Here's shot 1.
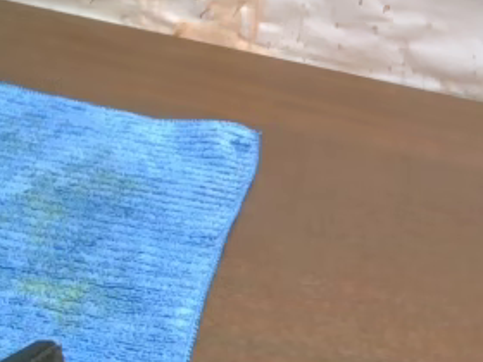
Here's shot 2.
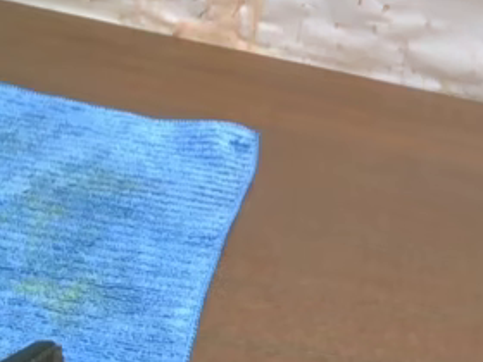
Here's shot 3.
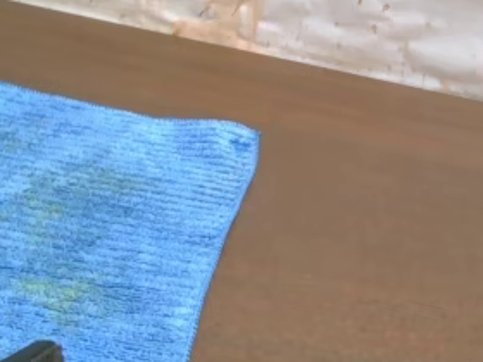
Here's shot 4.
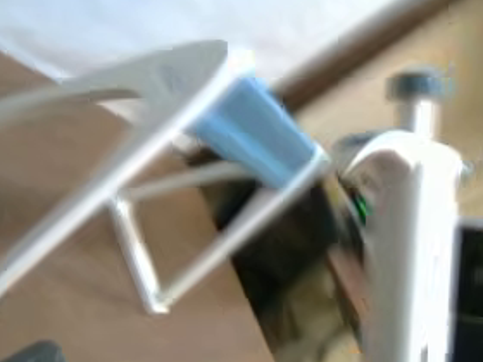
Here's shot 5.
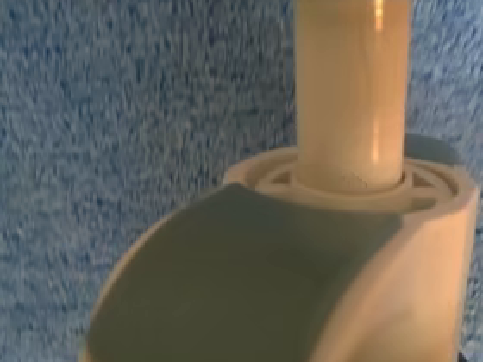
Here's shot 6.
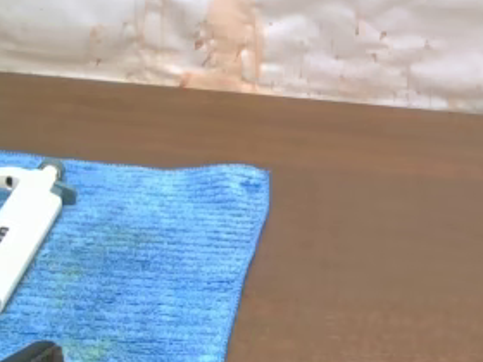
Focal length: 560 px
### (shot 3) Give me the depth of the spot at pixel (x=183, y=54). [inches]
22.6 in

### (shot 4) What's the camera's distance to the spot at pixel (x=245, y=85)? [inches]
17.9 in

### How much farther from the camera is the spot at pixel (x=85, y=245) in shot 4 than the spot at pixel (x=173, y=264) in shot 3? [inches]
11.1 in

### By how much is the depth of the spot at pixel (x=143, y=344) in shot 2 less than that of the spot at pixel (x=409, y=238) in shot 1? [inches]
3.5 in

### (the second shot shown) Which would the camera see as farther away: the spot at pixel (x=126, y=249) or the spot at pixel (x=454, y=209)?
the spot at pixel (x=454, y=209)

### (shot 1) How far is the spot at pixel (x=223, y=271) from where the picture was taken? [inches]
13.4 in

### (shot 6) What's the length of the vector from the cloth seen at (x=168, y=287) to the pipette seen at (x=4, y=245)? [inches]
3.9 in

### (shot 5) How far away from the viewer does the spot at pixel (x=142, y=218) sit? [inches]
5.4 in

